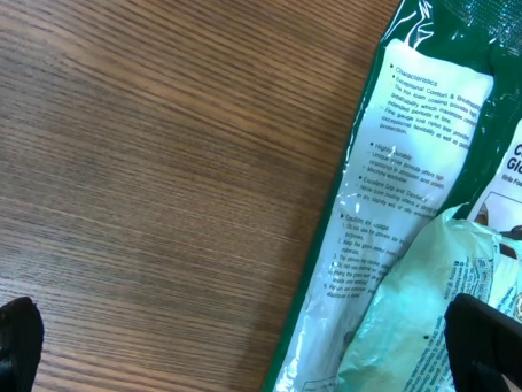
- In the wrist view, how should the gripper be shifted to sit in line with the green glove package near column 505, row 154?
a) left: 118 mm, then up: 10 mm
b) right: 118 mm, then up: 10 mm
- b) right: 118 mm, then up: 10 mm
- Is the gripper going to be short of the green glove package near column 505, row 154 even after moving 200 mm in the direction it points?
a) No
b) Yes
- a) No
